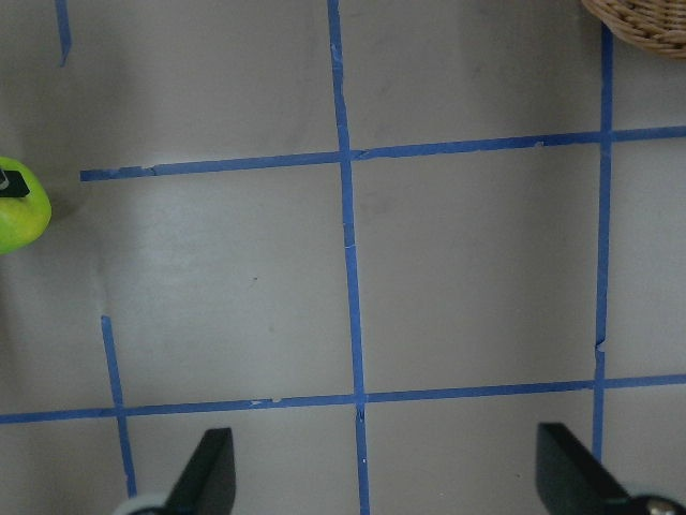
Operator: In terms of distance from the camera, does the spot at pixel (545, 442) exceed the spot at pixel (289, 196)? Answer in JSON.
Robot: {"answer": false}
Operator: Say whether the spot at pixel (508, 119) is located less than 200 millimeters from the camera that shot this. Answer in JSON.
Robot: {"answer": false}
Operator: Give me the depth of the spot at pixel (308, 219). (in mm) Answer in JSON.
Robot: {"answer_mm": 468}
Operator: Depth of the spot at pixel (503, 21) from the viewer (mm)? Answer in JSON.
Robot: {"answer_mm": 432}
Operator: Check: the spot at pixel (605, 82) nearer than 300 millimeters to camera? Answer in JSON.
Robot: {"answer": false}
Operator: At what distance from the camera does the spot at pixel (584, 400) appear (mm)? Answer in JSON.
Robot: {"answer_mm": 495}
